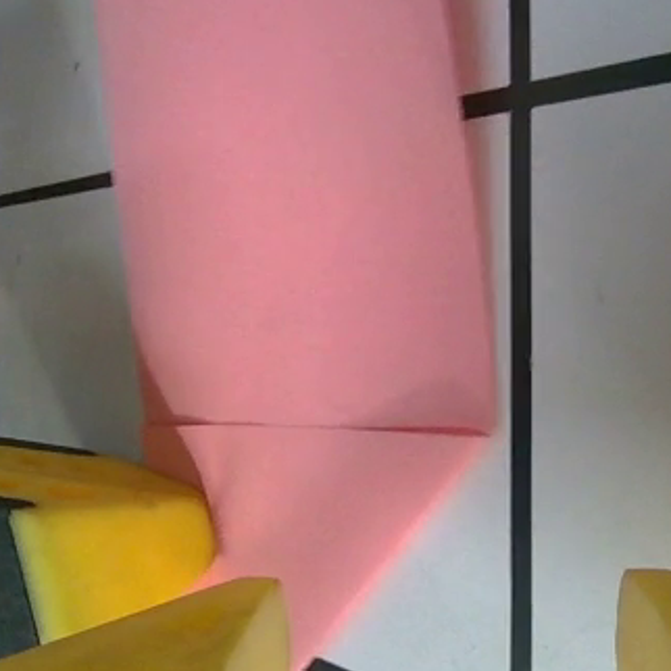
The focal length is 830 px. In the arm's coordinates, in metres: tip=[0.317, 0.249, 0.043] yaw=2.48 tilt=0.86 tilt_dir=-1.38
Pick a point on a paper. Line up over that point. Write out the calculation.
Paper: at (286, 159)
Spot straight below the gripper: (594, 563)
Offset right in the image ≈ -0.062 m
Offset up in the image ≈ 0.068 m
Image right, in the arm's axes = (cos(yaw), sin(yaw)) = (cos(2.48), sin(2.48)) = (-0.789, 0.614)
Image up, in the arm's axes = (-sin(yaw), cos(yaw)) = (-0.614, -0.789)
Move = offset right × image right + offset up × image up = -0.062 × (-0.789, 0.614) + 0.068 × (-0.614, -0.789) = (0.007, -0.092) m
New position = tip + move = (0.317, 0.249) + (0.007, -0.092) = (0.324, 0.157) m
Distance to move = √(0.007² + (-0.092)²) = 0.092 m
Lined up before the move (within 0.02 m)? 0.092 ≥ 0.02, so no
